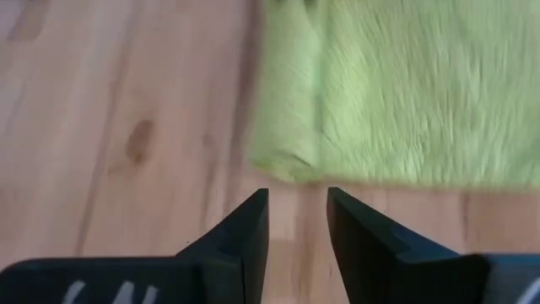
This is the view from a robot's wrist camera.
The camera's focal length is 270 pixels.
Q: Is the distance from the camera to pixel (343, 182) greater than the distance to pixel (12, 231)? Return a boolean.
A: False
Q: i need the depth for pixel (359, 101)
Reply in plain English.
A: 16.6 centimeters, roughly.
Q: How far is it from pixel (343, 182) over to pixel (121, 21)? Reply in plain English.
A: Best guess: 21.6 centimeters.
Q: How far are pixel (359, 101) and pixel (50, 19) from each other? Reply in plain English.
A: Straight line: 27.1 centimeters.
Q: For this photo, is pixel (315, 215) or pixel (121, 21) closer to the camera? Reply in plain English.
A: Closer: pixel (315, 215)
